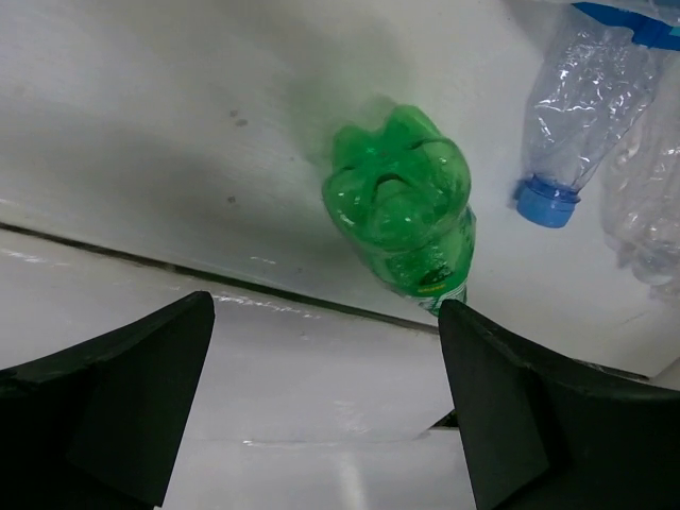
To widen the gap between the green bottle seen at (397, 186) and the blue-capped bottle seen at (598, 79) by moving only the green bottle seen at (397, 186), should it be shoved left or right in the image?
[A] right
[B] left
[B]
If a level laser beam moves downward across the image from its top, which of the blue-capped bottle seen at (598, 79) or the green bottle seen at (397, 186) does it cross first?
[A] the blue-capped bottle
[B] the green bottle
[A]
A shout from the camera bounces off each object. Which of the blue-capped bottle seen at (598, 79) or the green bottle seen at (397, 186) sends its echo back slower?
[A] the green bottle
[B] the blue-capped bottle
[B]
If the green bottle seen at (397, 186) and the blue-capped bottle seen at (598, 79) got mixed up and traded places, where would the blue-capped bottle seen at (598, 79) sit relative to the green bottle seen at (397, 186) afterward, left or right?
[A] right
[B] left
[B]
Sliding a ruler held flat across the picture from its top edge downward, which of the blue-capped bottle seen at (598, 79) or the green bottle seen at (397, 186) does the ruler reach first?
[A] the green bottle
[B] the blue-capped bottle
[B]
